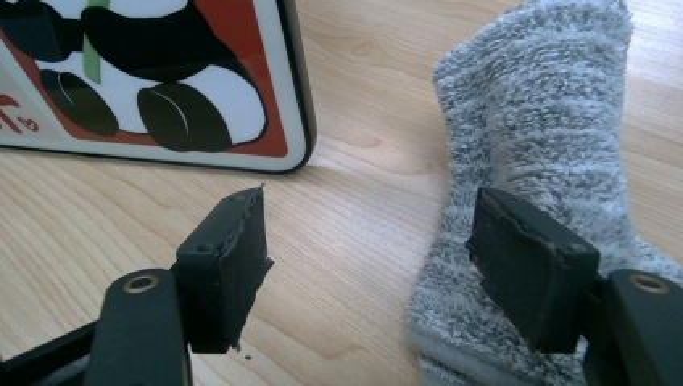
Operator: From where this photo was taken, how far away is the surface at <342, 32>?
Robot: About 23.9 centimeters.
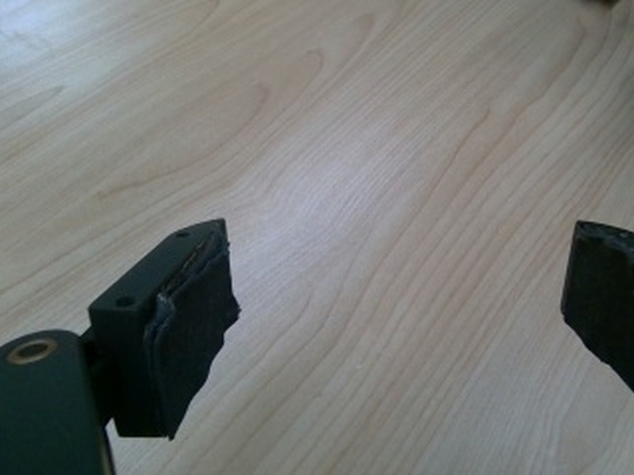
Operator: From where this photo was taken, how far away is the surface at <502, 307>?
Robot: About 19.8 centimeters.
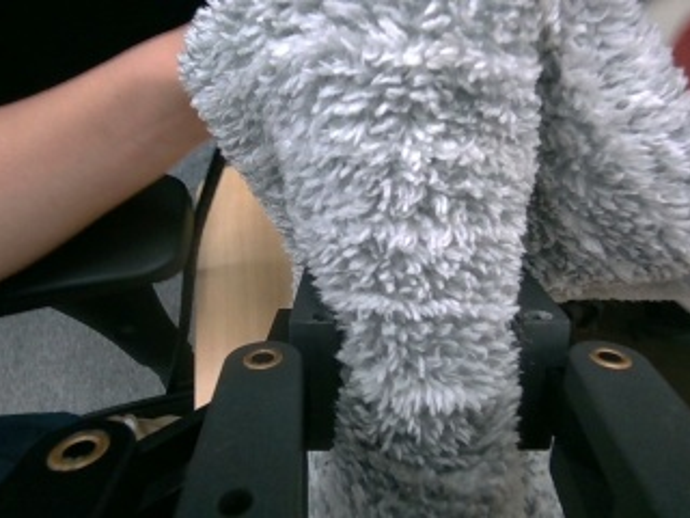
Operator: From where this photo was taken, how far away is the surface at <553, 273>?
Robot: About 8.8 centimeters.
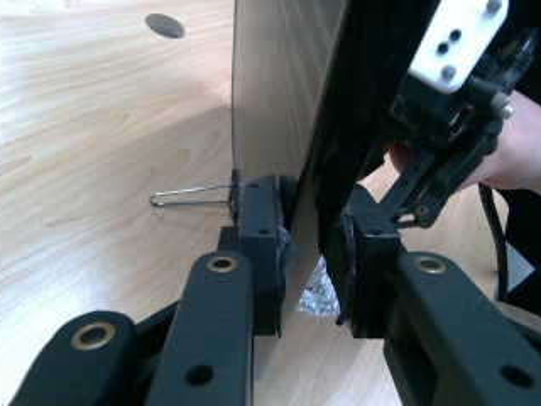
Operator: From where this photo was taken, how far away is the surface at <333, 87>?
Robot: About 6.6 centimeters.
